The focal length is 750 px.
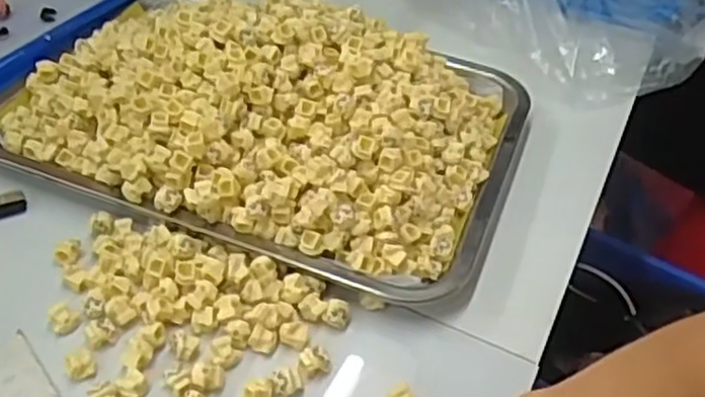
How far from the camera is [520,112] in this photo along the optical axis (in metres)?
0.580

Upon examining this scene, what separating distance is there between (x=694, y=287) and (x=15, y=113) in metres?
0.682

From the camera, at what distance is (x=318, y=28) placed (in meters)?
0.519

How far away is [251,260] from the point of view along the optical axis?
0.437 metres

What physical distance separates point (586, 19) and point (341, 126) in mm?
330

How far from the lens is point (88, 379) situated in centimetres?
38.4

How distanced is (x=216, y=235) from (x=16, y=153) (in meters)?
0.167

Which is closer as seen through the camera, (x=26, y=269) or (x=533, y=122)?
(x=26, y=269)

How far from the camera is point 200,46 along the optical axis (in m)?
0.497

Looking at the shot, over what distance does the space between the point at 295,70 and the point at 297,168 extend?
83 mm

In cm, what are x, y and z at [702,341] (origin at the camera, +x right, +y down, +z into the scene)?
(15.6, 6.4, 34.6)

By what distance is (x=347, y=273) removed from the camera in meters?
0.434

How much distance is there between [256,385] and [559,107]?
1.149ft

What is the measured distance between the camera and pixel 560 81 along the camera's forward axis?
607mm

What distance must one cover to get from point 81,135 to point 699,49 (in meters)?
0.555

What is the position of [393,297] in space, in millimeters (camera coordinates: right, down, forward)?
(23, 57, 432)

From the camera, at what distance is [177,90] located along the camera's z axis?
484 mm

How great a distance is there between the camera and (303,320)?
425 mm

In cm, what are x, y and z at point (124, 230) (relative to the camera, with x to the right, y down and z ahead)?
(-14.2, 2.0, 45.5)

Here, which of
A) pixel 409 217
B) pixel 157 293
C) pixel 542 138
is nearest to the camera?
pixel 157 293

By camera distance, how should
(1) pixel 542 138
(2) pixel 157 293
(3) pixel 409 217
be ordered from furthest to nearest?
1. (1) pixel 542 138
2. (3) pixel 409 217
3. (2) pixel 157 293

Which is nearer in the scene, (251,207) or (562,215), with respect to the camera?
(251,207)

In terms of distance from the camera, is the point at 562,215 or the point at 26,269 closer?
the point at 26,269
